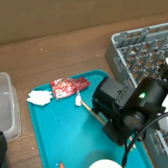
Query: I'm curious how wide the red wrapper located at (69, 87) is. (Unit: centimeters) No need to be exact.
Result: 6cm
Query: I'm curious how wide the crumpled white tissue located at (39, 96) is. (Unit: centimeters) No need to be exact.
Result: 5cm
Query: The crumpled white tissue located at (39, 96), length end to end? (Unit: centimeters) No need to be exact.
Result: 8cm
Query: Depth estimate for the red wrapper located at (69, 87), please. (Unit: centimeters) No need to be exact.
Result: 60cm
